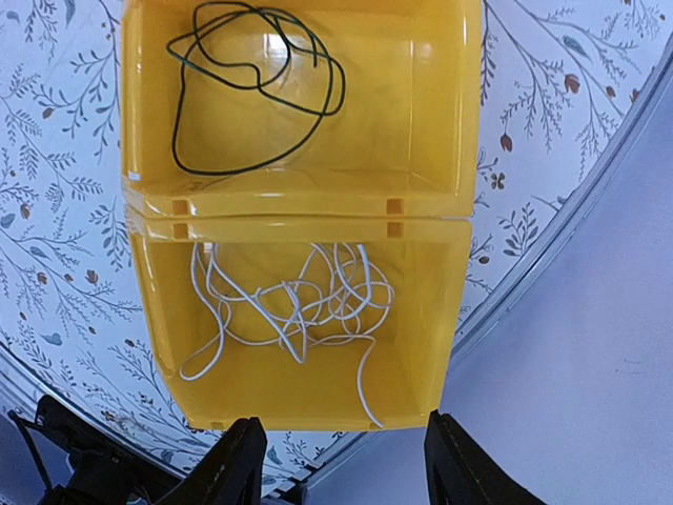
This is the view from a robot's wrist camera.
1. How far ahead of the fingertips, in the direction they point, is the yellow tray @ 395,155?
Ignoring sideways offset, the yellow tray @ 395,155 is ahead of the fingertips along the approach axis by 15.0 centimetres.
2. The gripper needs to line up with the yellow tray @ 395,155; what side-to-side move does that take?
Lining my fingers up with the yellow tray @ 395,155 takes a sideways move of 3.4 centimetres to the right.
